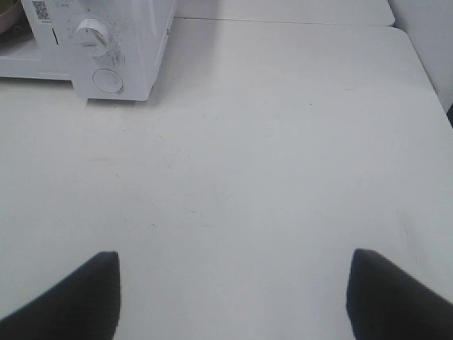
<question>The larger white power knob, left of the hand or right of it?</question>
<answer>left</answer>
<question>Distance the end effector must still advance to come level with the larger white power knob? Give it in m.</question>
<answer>approx. 0.358 m</answer>
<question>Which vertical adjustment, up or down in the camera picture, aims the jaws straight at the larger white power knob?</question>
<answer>up</answer>
